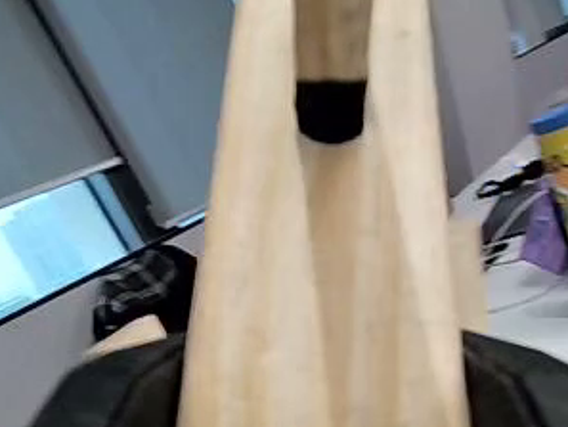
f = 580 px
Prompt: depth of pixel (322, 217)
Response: About 0.097 m.

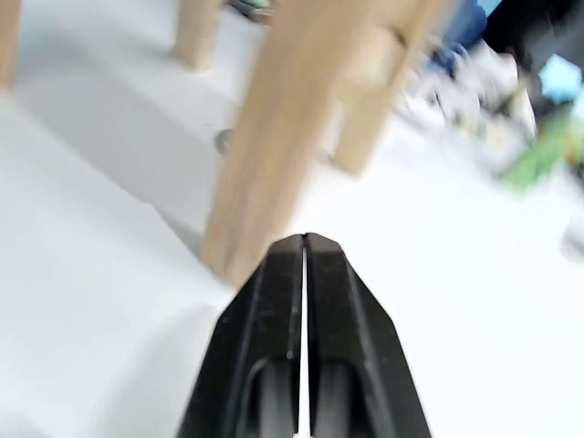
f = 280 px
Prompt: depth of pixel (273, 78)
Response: About 0.094 m.

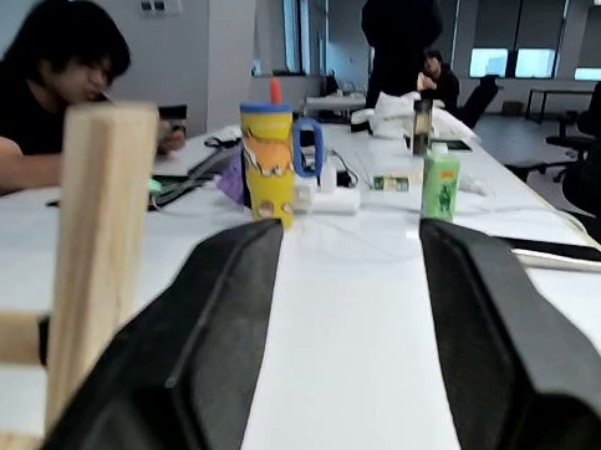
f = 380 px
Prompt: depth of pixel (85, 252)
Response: About 0.172 m.

